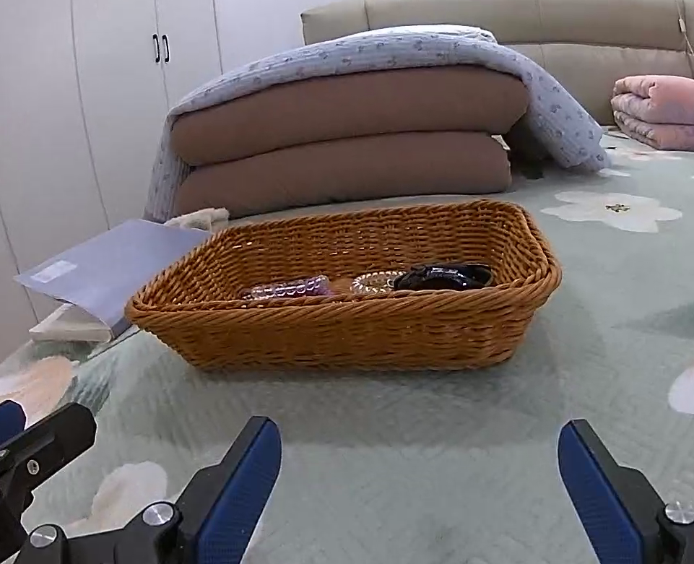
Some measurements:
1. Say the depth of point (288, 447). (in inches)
9.0 inches
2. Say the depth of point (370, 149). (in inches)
27.6 inches
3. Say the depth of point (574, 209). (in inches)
21.0 inches
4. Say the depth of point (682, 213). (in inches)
18.2 inches
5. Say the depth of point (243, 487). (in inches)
3.6 inches
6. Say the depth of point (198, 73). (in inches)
72.2 inches
